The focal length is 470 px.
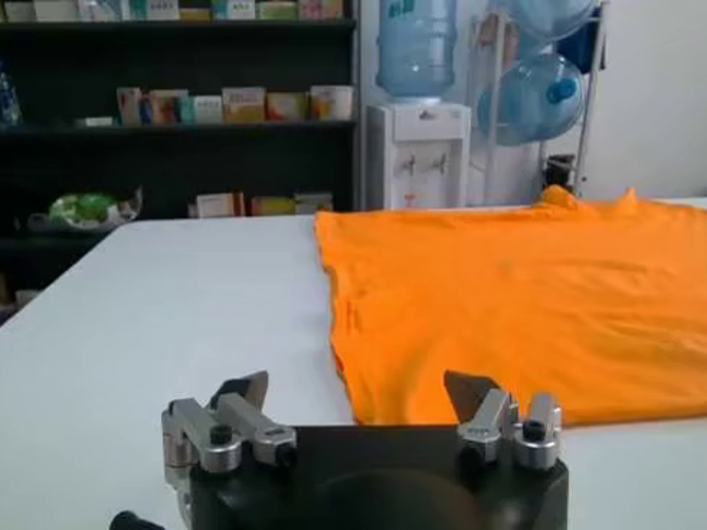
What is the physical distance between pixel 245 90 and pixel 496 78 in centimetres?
86.2

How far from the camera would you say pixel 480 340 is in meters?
0.348

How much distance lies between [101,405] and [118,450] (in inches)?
1.85

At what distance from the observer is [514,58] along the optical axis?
1.619 metres

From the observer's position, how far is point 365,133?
5.606 ft

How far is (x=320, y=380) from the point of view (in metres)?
0.307

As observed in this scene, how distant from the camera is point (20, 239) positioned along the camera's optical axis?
62.75 inches

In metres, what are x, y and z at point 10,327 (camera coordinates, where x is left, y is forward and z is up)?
(0.280, 0.374, -0.051)

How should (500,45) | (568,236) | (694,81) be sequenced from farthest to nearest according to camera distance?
(694,81) > (500,45) > (568,236)

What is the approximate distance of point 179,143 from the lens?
178.3cm

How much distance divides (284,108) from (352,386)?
5.203 ft

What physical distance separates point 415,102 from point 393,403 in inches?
57.22

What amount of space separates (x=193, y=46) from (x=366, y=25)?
2.055ft

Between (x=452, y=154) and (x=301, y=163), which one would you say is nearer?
(x=452, y=154)

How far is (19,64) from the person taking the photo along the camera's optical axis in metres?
1.631

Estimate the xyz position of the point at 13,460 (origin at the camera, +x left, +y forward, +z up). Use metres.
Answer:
(0.181, 0.242, -0.103)

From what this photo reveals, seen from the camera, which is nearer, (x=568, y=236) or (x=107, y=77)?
(x=568, y=236)

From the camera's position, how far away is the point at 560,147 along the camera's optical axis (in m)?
2.015

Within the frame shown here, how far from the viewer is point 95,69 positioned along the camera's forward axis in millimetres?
1666

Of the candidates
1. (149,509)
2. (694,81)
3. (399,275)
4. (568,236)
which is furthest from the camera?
(694,81)

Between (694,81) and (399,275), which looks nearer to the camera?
(399,275)

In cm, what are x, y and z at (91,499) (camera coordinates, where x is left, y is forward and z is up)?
(12.5, 21.9, -11.2)

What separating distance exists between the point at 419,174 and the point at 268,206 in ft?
1.980
